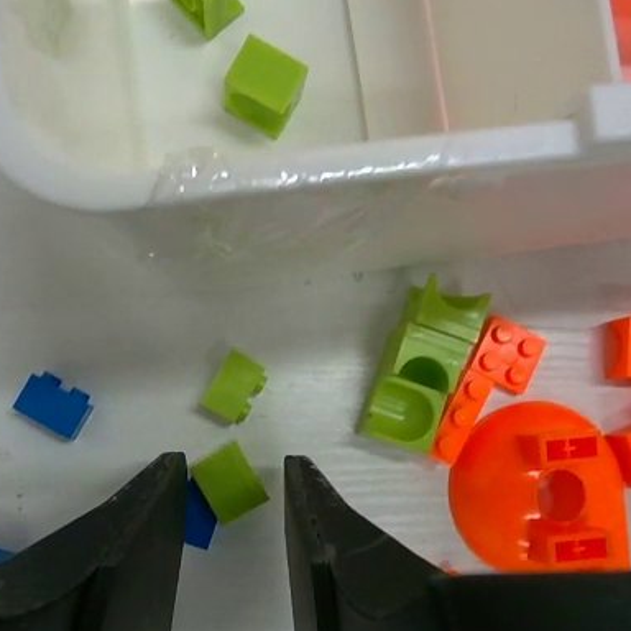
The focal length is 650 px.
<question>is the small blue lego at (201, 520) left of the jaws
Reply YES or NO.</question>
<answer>YES</answer>
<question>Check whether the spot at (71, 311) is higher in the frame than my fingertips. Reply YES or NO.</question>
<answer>YES</answer>
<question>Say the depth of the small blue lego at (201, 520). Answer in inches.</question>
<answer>around 6.1 in</answer>
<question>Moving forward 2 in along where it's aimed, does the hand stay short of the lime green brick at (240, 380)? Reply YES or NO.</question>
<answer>NO</answer>
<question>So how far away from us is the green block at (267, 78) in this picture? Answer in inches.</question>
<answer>around 5.9 in</answer>
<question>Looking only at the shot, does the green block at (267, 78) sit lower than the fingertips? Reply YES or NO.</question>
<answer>NO</answer>
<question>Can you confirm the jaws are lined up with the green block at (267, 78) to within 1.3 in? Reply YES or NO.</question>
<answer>NO</answer>
